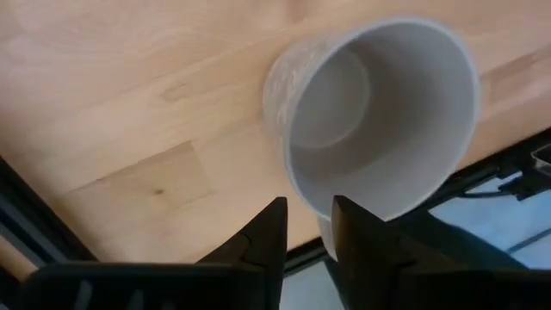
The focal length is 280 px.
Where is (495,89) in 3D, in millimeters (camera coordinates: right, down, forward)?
(210, -67, 266)

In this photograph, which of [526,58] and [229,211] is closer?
[229,211]

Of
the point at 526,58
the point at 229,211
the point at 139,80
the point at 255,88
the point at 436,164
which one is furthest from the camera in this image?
the point at 526,58

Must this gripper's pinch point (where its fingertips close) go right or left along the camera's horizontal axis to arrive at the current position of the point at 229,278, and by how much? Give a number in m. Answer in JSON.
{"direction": "left", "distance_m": 0.016}

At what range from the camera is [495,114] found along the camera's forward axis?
277 millimetres

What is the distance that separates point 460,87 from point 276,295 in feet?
0.438

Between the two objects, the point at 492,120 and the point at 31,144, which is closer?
the point at 31,144

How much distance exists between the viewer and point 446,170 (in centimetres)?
15.1

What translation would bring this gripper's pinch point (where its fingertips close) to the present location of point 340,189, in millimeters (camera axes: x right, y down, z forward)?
(32, 2, 77)

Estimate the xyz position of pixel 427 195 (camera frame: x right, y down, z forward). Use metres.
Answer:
(0.082, 0.020, 0.152)

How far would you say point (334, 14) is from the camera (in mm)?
197

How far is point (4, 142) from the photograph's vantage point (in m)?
0.168

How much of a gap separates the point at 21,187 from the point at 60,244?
4.7cm

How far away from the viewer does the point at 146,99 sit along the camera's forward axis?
18.3 cm

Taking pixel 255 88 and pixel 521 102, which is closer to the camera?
pixel 255 88

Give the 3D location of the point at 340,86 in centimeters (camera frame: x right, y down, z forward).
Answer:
(4.8, -5.6, 21.5)

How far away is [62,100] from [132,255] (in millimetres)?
125

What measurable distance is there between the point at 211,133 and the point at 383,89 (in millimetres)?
130

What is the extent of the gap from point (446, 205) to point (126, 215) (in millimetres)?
308

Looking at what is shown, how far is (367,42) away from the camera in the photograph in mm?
186

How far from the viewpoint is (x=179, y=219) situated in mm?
222

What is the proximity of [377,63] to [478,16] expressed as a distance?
11.8 centimetres

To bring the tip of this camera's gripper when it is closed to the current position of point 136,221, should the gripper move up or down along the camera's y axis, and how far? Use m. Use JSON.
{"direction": "down", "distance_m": 0.029}

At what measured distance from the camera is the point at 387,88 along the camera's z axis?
19.7cm

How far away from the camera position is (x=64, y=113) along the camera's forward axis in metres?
0.171

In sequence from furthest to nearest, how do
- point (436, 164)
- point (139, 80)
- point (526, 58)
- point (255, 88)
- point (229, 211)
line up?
1. point (526, 58)
2. point (229, 211)
3. point (255, 88)
4. point (139, 80)
5. point (436, 164)

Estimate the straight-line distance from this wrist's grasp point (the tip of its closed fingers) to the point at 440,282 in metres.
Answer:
0.070
